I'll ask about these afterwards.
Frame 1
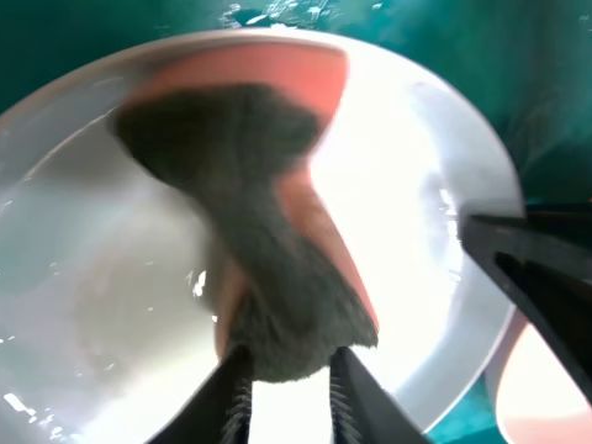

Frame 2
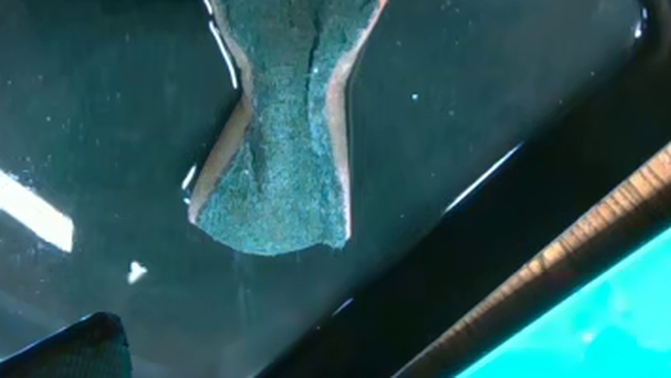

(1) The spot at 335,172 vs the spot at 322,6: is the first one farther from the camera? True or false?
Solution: True.
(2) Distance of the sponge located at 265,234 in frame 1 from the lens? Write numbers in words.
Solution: Twelve centimetres.
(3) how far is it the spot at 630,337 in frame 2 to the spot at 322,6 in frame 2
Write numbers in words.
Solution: Twenty-five centimetres.
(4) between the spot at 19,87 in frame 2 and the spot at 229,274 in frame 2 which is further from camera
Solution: The spot at 229,274 in frame 2.
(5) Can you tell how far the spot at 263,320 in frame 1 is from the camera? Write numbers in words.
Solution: Twelve centimetres.
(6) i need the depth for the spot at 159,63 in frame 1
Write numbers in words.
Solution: Ten centimetres.
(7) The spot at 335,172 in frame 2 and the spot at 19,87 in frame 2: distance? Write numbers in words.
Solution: Nine centimetres.
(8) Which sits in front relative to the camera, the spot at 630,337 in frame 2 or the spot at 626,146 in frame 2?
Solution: The spot at 626,146 in frame 2.
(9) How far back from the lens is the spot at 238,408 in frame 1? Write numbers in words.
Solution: Seven centimetres.
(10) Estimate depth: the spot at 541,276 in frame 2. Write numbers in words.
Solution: Twenty-seven centimetres.
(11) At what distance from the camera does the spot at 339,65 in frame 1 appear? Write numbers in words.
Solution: Twelve centimetres.
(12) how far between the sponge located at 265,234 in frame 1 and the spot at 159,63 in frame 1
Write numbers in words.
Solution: Five centimetres.
